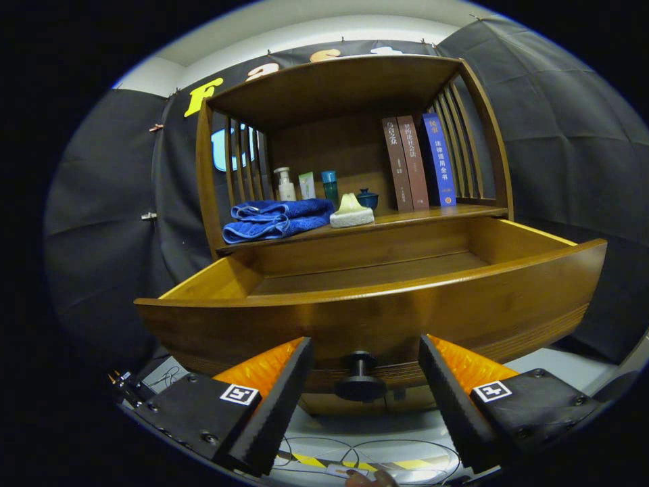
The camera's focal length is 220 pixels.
The camera is separated from the folded blue towel at (276, 220) by 37.6 cm.
Along the camera's viewing axis, the countertop at (428, 215) is 32.7 cm out.
In this image, the depth of the dark blue pot at (368, 197) is roughly 52.6 cm.
In camera coordinates, the spot at (278, 132) has a depth of 65.0 cm.
Relative to the camera, the teal bottle at (330, 185) sits at a depth of 56.3 cm.
The depth of the spot at (520, 191) is 60.0 cm.
Relative to the camera, the white pump bottle at (284, 184) sits at a depth of 58.5 cm.
